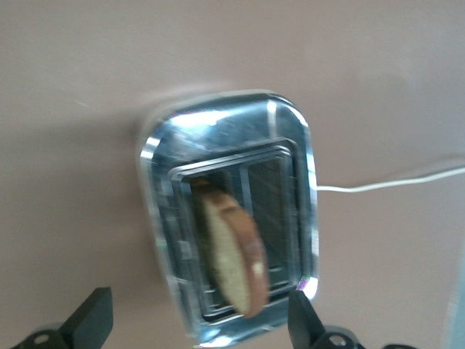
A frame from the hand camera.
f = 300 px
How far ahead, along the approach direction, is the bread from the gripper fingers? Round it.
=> 3 in
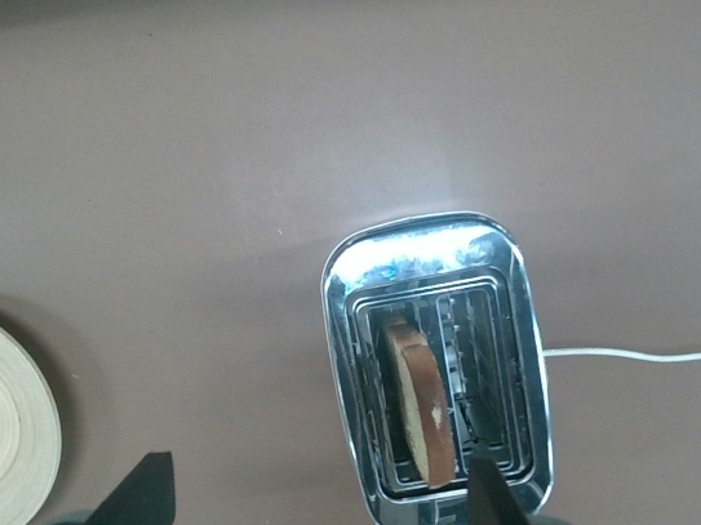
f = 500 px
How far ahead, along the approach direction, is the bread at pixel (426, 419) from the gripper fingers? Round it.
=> 6 in
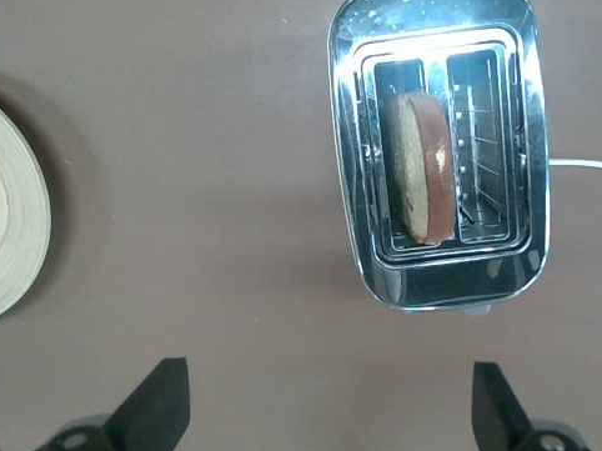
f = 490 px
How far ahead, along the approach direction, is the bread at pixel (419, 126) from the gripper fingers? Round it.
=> 6 in
